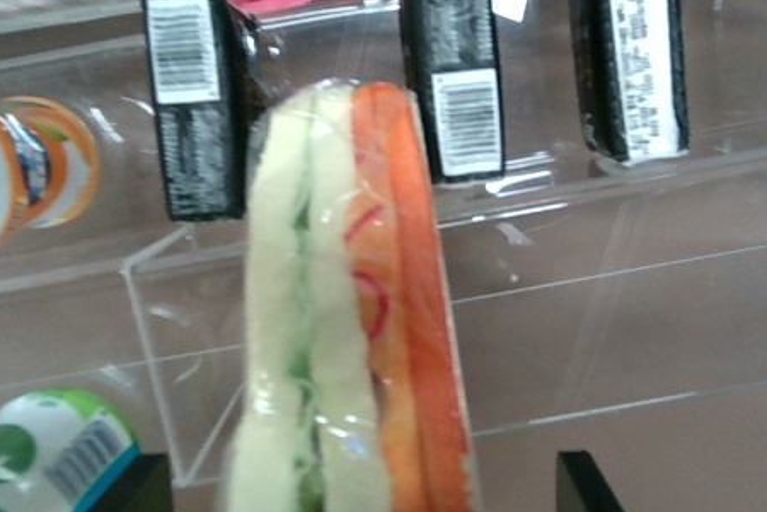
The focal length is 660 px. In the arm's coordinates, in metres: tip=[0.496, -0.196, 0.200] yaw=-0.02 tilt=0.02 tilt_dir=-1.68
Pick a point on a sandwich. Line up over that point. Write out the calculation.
Sandwich: at (353, 386)
Where the gripper would land: (370, 458)
Gap right in the image ≈ -0.002 m
Gap up in the image ≈ 0.021 m
Image right, in the arm's axes = (cos(yaw), sin(yaw)) = (cos(-0.02), sin(-0.02)) = (1.000, -0.020)
Image up, in the arm's axes = (-sin(yaw), cos(yaw)) = (0.020, 1.000)
Move = gap right × image right + gap up × image up = -0.002 × (1.000, -0.020) + 0.021 × (0.020, 1.000) = (-0.002, 0.021) m
Goal = tip + move = (0.496, -0.196) + (-0.002, 0.021) = (0.494, -0.175) m
Distance to move = √((-0.002)² + 0.021²) = 0.021 m
Already lined up (within 0.02 m)? 0.021 ≥ 0.02, so no
